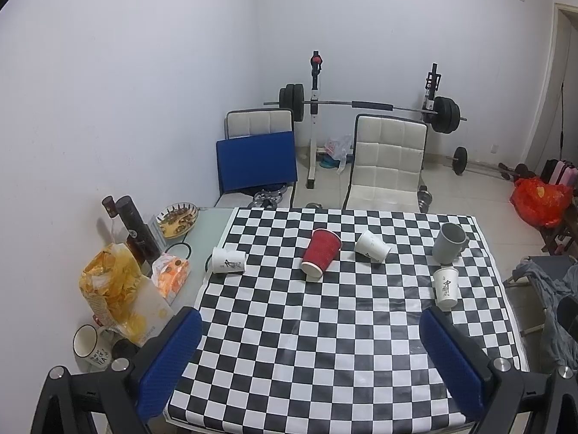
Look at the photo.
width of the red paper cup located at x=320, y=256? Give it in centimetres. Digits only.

7.4

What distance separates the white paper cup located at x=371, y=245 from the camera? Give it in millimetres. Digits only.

713

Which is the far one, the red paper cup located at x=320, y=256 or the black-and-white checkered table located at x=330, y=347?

red paper cup

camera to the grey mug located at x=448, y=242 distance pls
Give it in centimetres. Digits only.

66.5

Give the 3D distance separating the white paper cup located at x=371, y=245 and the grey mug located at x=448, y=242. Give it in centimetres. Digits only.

22.2

